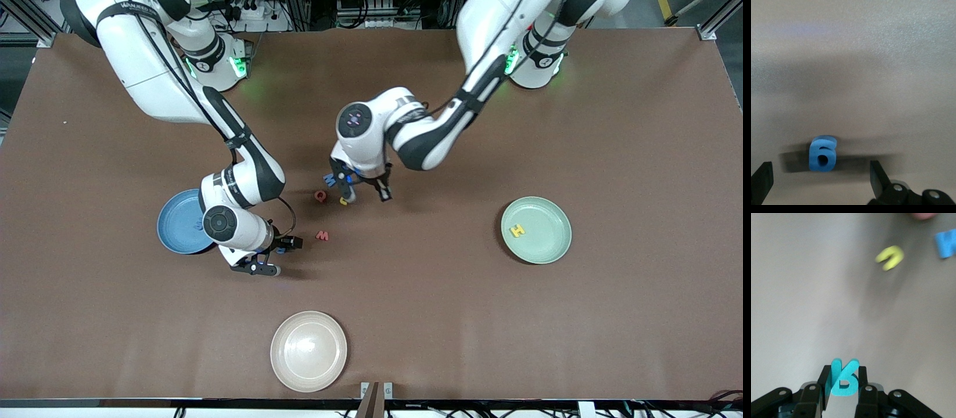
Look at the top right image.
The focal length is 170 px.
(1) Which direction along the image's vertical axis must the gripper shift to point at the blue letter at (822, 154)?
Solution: up
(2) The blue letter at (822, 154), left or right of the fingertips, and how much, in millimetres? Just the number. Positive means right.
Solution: +2
